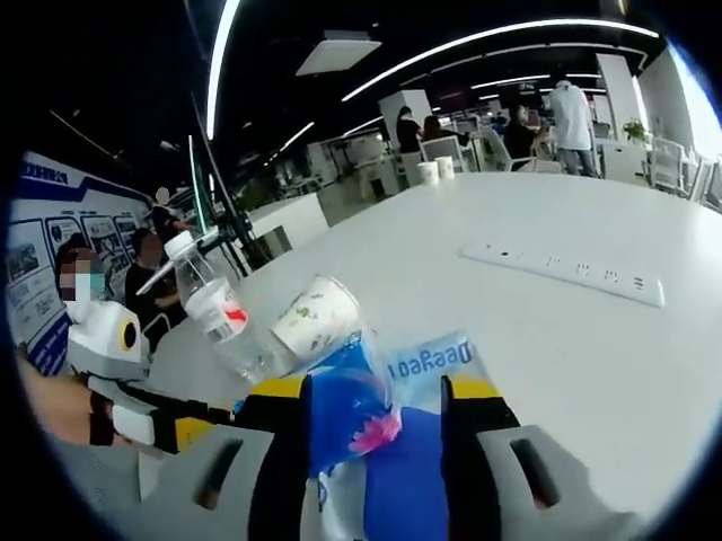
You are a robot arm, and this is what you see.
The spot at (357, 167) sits 491 cm from the camera.
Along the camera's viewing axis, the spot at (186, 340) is 36 cm out.
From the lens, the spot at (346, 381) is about 15 cm away.
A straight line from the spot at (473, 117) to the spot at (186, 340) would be 354 cm long.
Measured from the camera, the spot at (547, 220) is 33 cm away.
